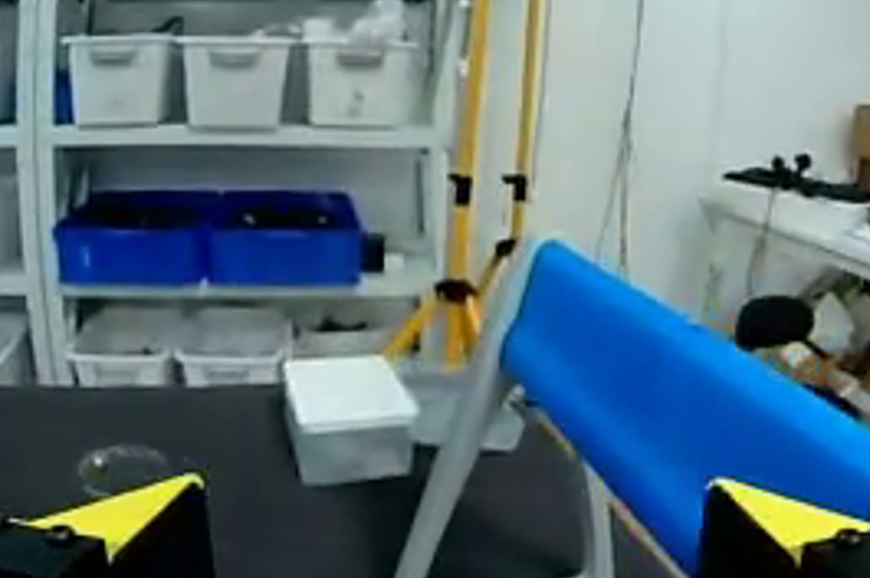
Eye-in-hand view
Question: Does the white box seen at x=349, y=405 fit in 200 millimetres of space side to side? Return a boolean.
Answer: true

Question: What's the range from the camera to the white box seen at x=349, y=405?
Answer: Roughly 0.591 metres.

